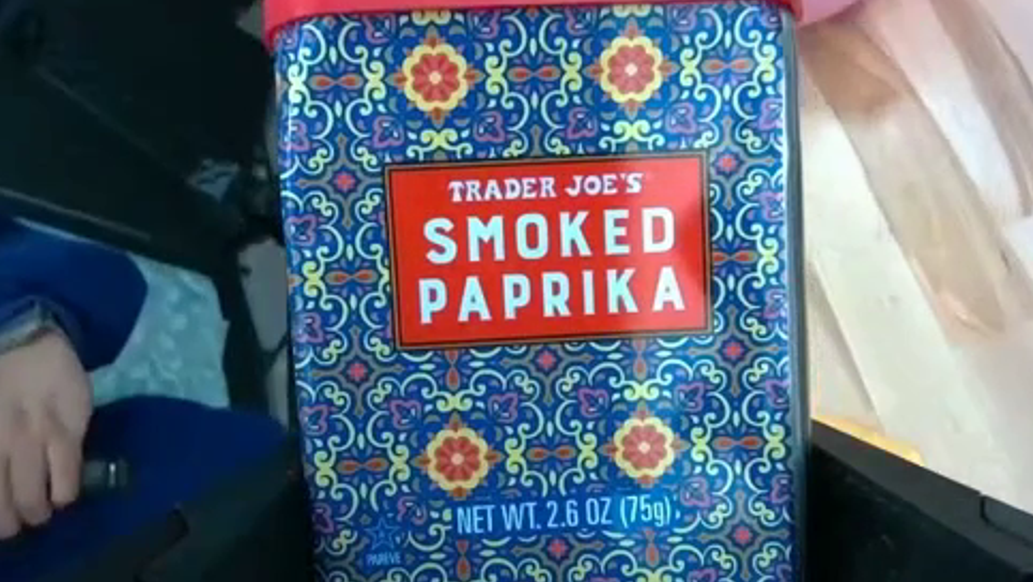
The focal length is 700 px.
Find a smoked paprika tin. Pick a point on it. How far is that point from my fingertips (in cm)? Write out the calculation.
Where the fingertips would meet: pixel (573, 451), depth ≈ 10.9 cm
Smoked paprika tin: pixel (540, 131), depth ≈ 7.7 cm
Forward = object depth − fingertip depth = 7.7 − 10.9 = -3.2 cm
Right of the fingertips ≈ -0.7 cm
Down from the fingertips ≈ -4.1 cm
Distance = √(forward² + right² + down²) = √((-3.2)² + (-0.7)² + (-4.1)²) = 5.2 cm
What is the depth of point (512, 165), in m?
0.077
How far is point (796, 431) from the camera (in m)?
0.082
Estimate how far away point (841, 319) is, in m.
0.381
